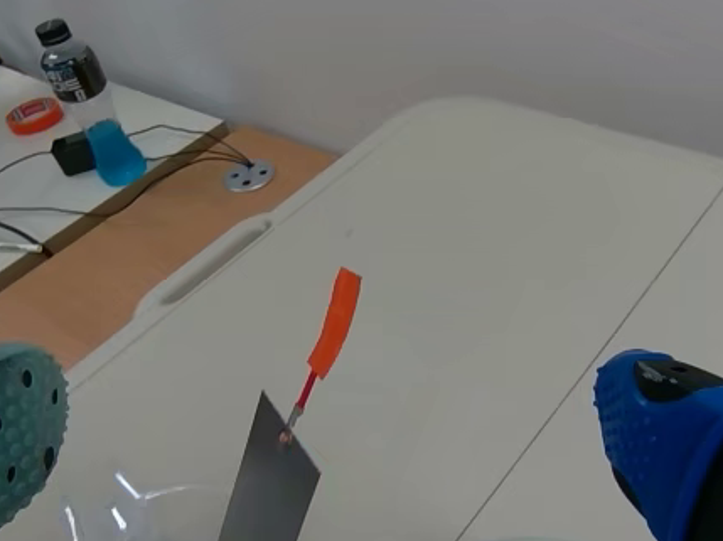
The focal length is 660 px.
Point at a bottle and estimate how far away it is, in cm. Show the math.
Location: (73, 73)
Endpoints: (70, 111), (111, 91)
Span in the image = sqrt((111 - 70)^2 + (111 - 91)^2) = 46 px
Actual span: about 6.2 cm
Depth = focal length * actual span / span in the image = 660 * 6.2 / 46 = 89.0 cm
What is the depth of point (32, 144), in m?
1.080
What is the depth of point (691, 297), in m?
0.388
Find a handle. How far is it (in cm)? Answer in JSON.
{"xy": [250, 230], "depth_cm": 51.1}
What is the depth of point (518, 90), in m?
0.684
